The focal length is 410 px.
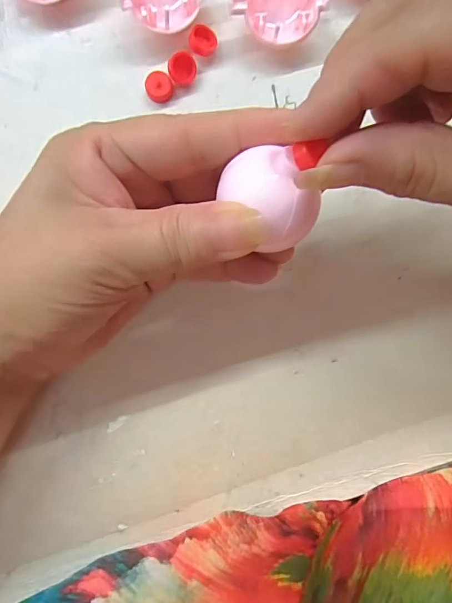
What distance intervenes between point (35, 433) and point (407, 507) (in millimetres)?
173

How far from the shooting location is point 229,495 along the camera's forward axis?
7.98 inches

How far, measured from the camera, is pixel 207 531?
0.596 ft

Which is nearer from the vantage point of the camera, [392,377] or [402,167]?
[402,167]

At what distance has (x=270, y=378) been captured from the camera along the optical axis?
199mm

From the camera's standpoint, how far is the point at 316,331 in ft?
0.660

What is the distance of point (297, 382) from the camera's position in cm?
20.0

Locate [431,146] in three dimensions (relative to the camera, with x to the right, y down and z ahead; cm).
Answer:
(5.5, -4.1, 10.9)

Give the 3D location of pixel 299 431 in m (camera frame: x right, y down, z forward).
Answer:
(0.036, 0.064, 0.202)

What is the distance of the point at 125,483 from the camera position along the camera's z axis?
7.81 inches

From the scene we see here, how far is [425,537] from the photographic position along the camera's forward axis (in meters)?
0.179

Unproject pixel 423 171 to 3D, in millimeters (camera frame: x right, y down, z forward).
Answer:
(54, -35, 112)

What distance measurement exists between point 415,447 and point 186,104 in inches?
7.96

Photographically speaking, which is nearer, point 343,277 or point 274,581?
point 274,581

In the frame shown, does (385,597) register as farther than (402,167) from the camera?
Yes

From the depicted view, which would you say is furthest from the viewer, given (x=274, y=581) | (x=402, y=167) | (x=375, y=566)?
(x=375, y=566)

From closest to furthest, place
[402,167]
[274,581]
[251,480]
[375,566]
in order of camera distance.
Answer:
[402,167] → [274,581] → [375,566] → [251,480]

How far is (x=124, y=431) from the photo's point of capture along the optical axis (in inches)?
7.69

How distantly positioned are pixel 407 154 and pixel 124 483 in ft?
0.603

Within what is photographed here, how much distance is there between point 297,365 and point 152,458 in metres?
0.083

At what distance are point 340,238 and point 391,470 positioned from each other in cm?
12.0

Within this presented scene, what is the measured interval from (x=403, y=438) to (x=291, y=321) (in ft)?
0.275

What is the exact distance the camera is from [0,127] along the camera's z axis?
0.181 m
